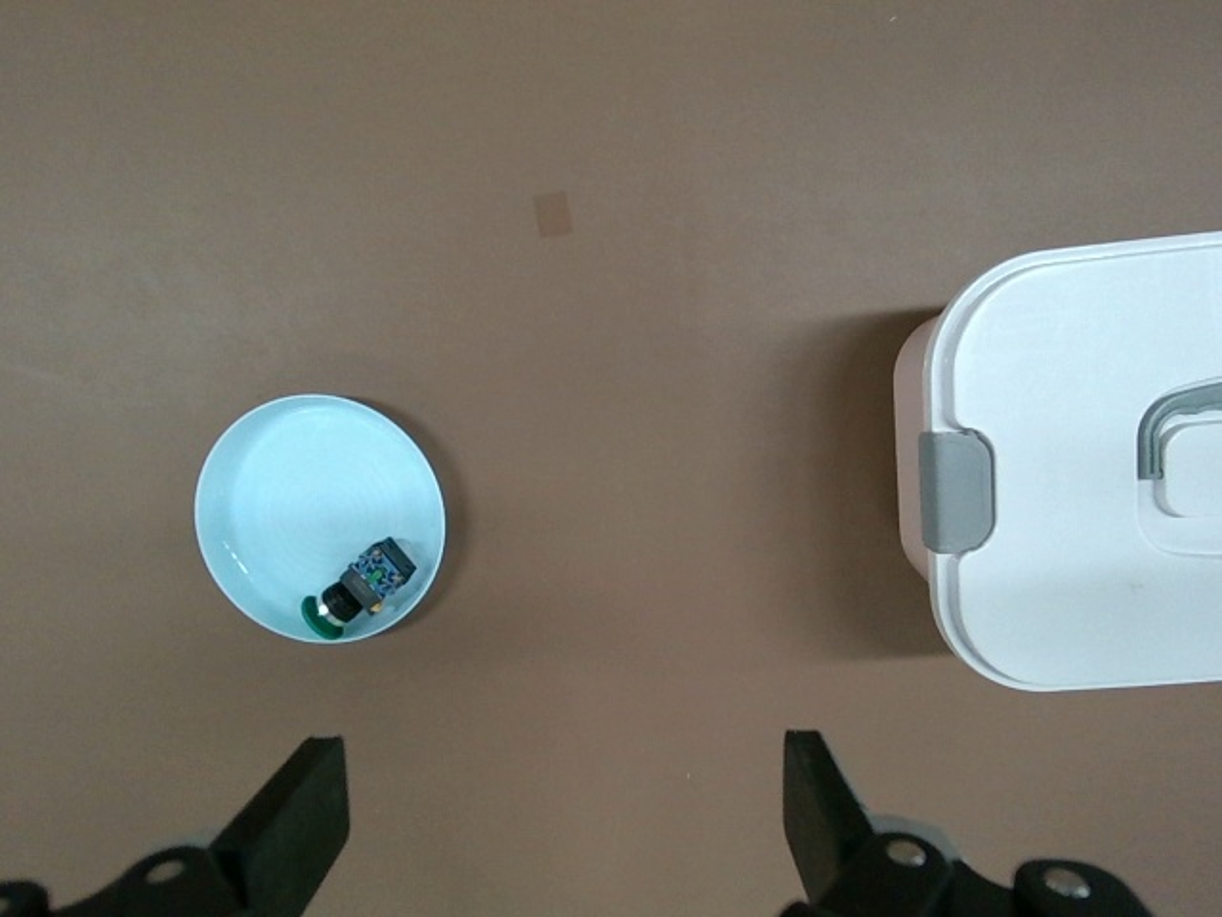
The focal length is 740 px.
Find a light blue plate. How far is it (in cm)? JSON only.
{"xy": [312, 478], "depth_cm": 55.2}
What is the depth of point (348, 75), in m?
0.513
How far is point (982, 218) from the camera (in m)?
0.514
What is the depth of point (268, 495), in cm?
55.5
